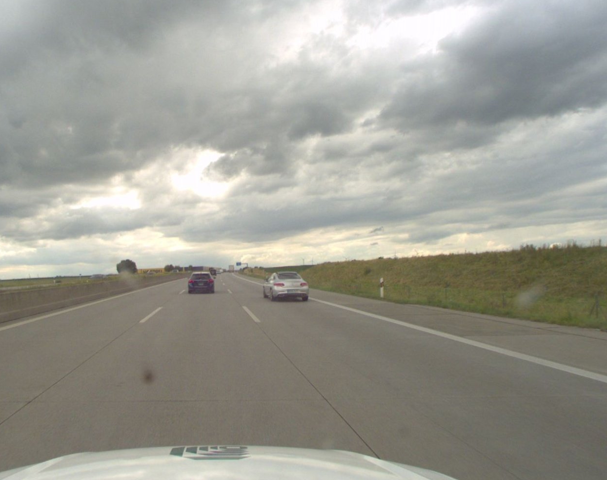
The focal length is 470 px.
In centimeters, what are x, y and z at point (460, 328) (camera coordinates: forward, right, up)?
(1276, 369, -220)

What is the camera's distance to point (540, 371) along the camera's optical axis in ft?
25.0

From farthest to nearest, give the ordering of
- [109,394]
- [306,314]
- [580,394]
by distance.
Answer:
[306,314]
[580,394]
[109,394]

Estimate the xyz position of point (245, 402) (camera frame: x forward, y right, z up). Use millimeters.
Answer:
(5388, -701, -1855)

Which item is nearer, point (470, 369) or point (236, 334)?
point (470, 369)

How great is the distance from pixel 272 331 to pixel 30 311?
9.54 meters

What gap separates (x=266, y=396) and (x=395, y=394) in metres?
1.56

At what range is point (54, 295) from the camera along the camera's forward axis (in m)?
18.1

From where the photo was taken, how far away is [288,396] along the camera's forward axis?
5705 mm

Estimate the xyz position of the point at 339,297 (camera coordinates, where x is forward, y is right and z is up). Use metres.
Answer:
(26.05, 1.63, -3.05)

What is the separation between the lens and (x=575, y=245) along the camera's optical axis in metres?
50.2

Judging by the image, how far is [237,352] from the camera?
8.65 metres

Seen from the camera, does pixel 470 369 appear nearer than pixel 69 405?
No

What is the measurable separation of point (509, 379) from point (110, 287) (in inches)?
1048

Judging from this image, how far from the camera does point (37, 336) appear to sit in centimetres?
1025

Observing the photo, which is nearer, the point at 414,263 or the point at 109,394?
the point at 109,394

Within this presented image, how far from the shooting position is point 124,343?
947cm

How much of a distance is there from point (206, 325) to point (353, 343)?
4639 millimetres

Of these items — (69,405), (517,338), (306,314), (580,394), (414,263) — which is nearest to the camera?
(69,405)

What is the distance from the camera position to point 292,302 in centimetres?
2221

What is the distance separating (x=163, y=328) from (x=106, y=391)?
263 inches

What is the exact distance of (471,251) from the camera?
6624 cm

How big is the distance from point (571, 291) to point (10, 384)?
42758 millimetres
